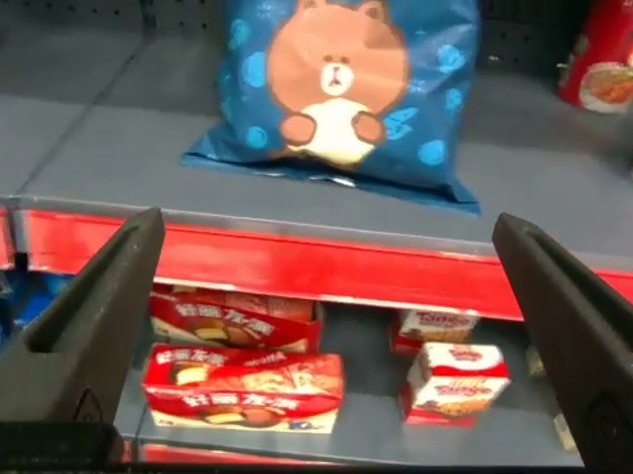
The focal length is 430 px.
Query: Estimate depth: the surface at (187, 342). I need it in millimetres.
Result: 664
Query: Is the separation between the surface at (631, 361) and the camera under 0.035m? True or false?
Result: false
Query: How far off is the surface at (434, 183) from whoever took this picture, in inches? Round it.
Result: 12
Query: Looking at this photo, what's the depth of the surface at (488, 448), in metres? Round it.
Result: 0.60
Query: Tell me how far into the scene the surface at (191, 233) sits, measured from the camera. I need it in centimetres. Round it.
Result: 27
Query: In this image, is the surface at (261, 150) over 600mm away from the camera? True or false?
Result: false
